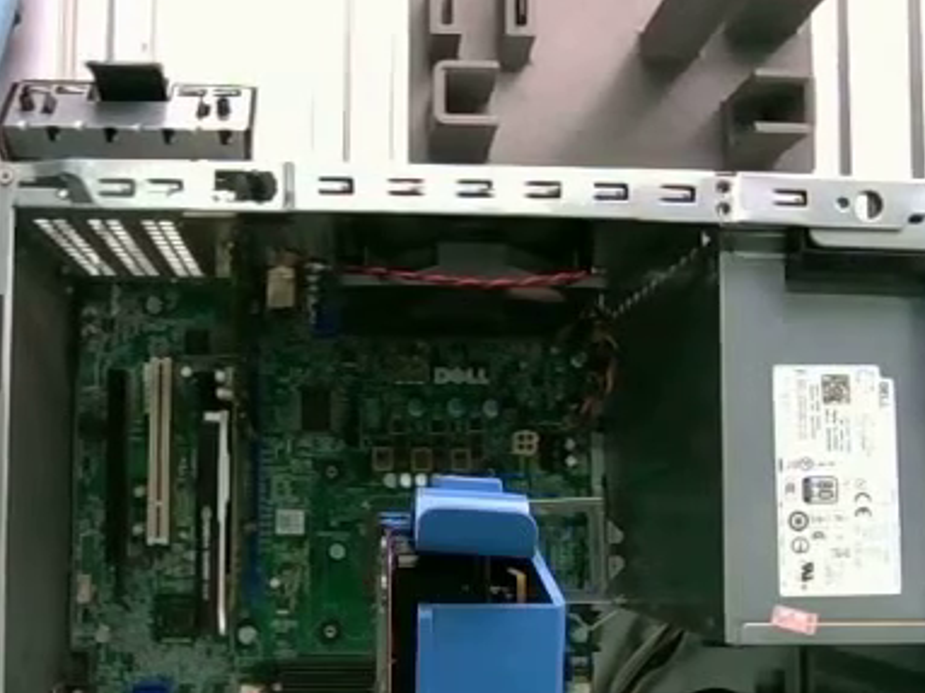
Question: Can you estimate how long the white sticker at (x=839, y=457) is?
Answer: about 7.7 cm

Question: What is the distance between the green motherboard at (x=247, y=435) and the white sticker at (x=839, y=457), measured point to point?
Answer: about 22.8 cm

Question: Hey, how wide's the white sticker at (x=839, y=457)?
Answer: about 4.1 cm

